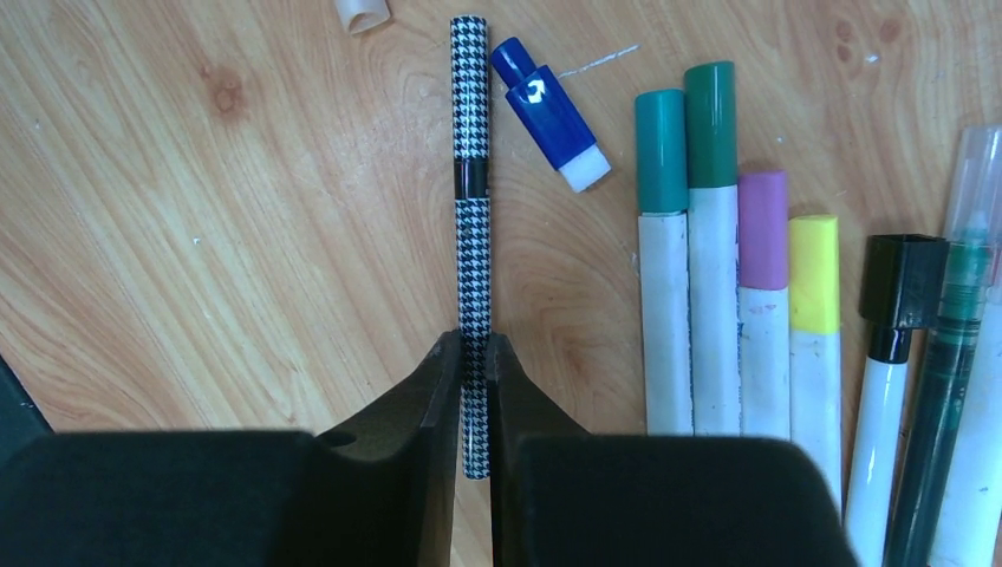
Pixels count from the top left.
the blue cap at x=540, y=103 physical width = 1.2cm
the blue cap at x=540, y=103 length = 4.2cm
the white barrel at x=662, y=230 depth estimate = 13.1cm
